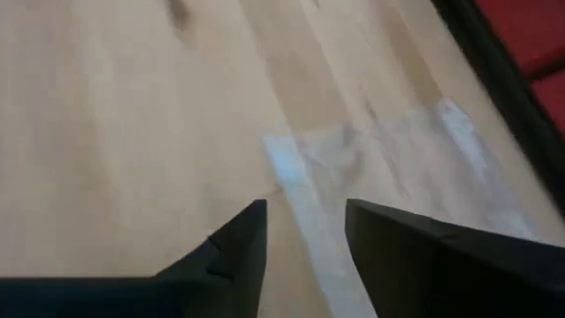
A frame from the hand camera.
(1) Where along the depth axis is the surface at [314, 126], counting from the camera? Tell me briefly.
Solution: The surface at [314, 126] is at a depth of 0.175 m.
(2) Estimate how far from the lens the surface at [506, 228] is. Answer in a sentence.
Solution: In camera coordinates, the surface at [506, 228] has a depth of 0.202 m.
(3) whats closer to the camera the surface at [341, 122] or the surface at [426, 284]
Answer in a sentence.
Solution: Of the surface at [341, 122] and the surface at [426, 284], the one in front from the camera's view is the surface at [426, 284].
